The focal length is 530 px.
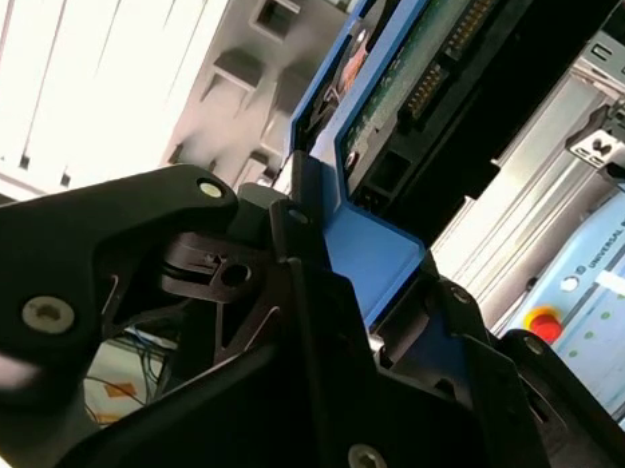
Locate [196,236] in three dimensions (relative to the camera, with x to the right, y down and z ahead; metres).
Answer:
(-0.023, 0.000, 0.103)

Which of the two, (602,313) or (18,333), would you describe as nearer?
(18,333)

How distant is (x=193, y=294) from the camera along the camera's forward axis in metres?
0.11

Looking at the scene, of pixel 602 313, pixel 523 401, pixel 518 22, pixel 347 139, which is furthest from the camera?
pixel 602 313

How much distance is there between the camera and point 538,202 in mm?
517

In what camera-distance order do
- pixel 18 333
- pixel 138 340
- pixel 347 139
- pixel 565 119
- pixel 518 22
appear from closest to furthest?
pixel 18 333 < pixel 518 22 < pixel 347 139 < pixel 565 119 < pixel 138 340

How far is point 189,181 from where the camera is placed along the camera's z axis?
0.11 m

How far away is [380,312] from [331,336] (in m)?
0.06

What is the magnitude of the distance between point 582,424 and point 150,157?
1.499 ft

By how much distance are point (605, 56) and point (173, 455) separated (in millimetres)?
305

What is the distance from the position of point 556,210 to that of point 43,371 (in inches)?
21.01

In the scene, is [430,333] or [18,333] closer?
[18,333]

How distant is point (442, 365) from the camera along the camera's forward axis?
0.11 meters

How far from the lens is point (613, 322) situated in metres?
0.55

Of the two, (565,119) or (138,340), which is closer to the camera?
(565,119)

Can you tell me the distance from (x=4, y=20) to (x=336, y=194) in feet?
1.42

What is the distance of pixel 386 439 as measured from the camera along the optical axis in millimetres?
70

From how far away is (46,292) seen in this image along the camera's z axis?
71 mm

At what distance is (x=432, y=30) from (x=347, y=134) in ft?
0.13

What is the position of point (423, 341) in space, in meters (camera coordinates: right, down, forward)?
(0.026, 0.025, 0.122)

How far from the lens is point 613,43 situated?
279mm

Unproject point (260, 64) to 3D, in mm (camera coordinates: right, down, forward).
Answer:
(-44, -141, 446)

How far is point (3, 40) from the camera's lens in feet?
1.46
